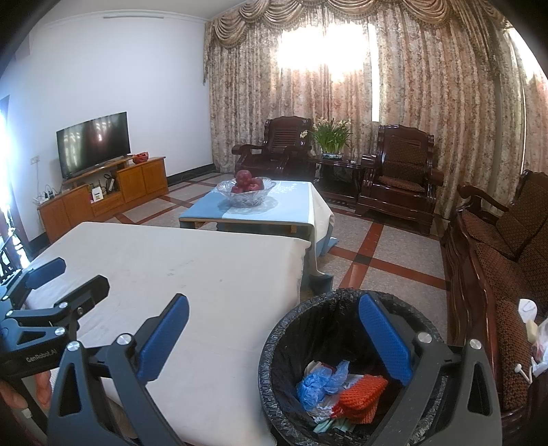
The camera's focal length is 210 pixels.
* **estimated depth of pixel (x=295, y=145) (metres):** 2.66
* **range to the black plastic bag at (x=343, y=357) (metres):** 0.44
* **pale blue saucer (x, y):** Not in this picture.
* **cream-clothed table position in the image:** (x=192, y=274)
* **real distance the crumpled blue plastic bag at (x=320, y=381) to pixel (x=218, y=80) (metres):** 4.42
